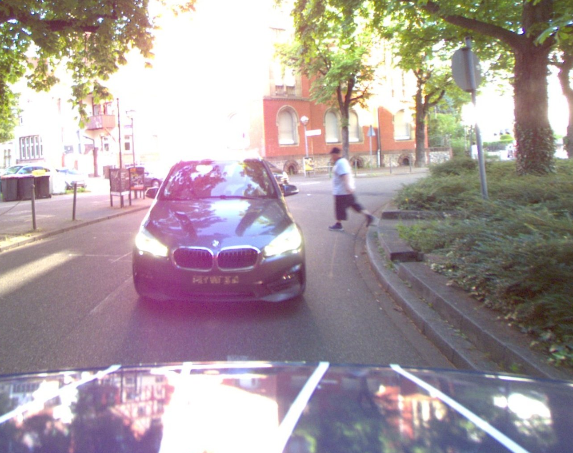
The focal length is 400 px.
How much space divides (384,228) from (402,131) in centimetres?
2719

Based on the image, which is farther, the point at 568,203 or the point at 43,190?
the point at 43,190

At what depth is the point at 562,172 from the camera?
40.6ft

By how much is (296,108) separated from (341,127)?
4679 mm

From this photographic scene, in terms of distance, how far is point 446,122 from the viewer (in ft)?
141

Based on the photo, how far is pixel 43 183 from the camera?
15.6 metres

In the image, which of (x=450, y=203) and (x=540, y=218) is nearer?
(x=540, y=218)

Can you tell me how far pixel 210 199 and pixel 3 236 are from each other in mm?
5926

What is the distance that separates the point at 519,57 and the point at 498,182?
124 inches

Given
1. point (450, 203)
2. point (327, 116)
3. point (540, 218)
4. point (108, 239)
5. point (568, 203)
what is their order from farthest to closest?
point (327, 116) > point (450, 203) > point (108, 239) > point (568, 203) > point (540, 218)

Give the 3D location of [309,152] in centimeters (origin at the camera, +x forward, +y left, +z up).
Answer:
(2931, -135, 519)

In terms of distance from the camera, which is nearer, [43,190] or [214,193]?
[214,193]

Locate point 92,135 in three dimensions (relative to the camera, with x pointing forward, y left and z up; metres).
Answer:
(38.63, 20.42, 9.28)

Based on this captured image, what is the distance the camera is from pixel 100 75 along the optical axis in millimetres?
10930

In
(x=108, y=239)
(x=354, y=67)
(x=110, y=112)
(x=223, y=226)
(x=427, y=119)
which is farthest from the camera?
(x=110, y=112)

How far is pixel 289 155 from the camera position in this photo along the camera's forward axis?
91.8 ft

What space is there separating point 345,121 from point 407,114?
9.70 m

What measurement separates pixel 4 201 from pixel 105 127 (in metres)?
24.1

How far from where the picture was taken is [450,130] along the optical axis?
4199 cm

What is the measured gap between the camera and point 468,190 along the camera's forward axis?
33.0 feet

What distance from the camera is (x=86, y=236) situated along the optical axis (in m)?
8.60

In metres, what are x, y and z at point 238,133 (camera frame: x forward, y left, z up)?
(27.52, 3.43, 6.38)

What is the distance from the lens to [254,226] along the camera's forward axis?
442 centimetres
